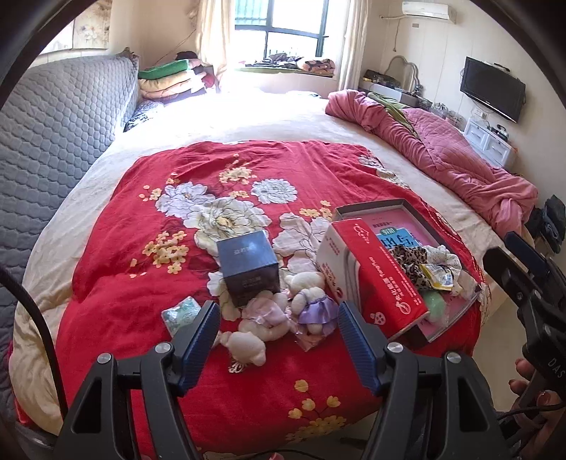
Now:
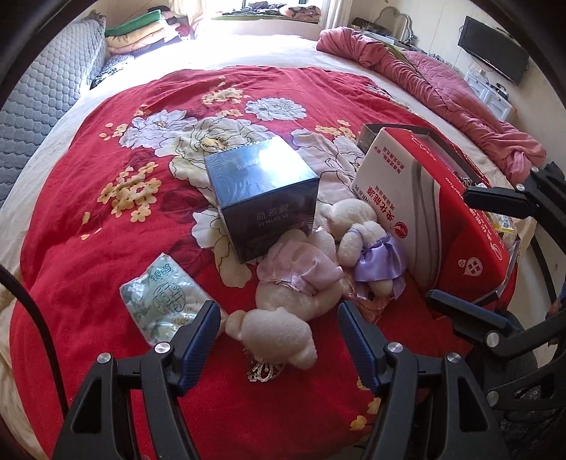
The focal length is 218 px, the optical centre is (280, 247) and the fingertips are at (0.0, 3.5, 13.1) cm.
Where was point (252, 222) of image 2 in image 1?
[241, 285]
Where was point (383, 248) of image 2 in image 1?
[317, 304]
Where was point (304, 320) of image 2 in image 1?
[261, 340]
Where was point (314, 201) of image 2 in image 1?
[278, 275]
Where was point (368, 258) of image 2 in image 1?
[308, 310]
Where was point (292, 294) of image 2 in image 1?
[256, 325]
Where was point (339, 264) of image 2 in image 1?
[290, 312]
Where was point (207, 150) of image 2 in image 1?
[220, 228]
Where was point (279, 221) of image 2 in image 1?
[257, 285]
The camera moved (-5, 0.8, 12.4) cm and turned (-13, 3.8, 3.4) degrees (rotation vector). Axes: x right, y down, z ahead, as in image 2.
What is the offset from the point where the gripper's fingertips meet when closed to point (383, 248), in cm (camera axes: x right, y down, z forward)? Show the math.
Match in image 1: (317, 304)
Lens distortion: too large to triangulate
Depth ≈ 15.9 cm
Right of the camera ≈ 8.1 cm
Down from the camera ≈ 0.1 cm
From the fingertips = (right, down, depth) - fingertips = (8.1, 0.1, 15.9) - (0.0, 3.5, 13.1) = (8.1, -3.4, 2.8) cm
Between the fingers? no
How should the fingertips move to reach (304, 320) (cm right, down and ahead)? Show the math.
Match in image 1: (261, 340)
Lens distortion: small
Corrected for the turn = (261, 340) rotated by (13, -3.8, -3.4) degrees = (252, 288)
Disparity in x = 252 - 304 = -52 px
Pixels from centre = 252 - 280 = -28 px
Depth = (focal length × move right - pixels from centre × move ahead) / disparity = (218 × (-5) - (-28) × 12.4) / (-52) = (-1090 - (-347.2)) / (-52) = -742.8 / (-52) = 14.3 cm
Right of the camera ≈ 1.6 cm
Down from the camera ≈ 5.0 cm
From the fingertips = (right, down, depth) - fingertips = (1.6, 5.0, 14.3) - (0.0, 3.5, 13.1) = (1.6, 1.5, 1.2) cm
Between the fingers? maybe
